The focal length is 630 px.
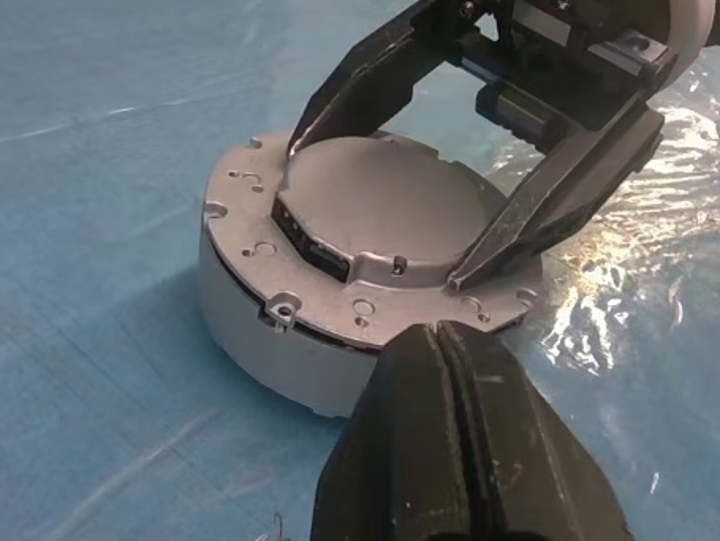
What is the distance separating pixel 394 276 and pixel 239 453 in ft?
0.187

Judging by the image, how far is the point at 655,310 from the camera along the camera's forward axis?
231mm

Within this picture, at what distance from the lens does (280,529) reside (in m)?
0.136

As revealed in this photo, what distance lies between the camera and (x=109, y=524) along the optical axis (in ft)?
0.427

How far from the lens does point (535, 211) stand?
0.154 meters

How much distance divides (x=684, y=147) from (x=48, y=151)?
33.7cm

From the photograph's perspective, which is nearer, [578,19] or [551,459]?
[551,459]

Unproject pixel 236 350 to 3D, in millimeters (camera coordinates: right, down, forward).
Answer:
(-30, 20, 154)

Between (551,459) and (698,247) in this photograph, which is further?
(698,247)

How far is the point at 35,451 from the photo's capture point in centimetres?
14.0

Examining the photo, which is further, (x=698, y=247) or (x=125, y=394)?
(x=698, y=247)

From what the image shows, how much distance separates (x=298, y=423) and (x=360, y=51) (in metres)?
0.111

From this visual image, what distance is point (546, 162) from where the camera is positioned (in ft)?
0.528

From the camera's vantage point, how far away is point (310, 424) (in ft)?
0.517

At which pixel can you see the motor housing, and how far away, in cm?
[253,328], 14.7 cm

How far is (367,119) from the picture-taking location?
0.640 ft

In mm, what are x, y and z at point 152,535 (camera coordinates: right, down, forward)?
(-44, 56, 130)
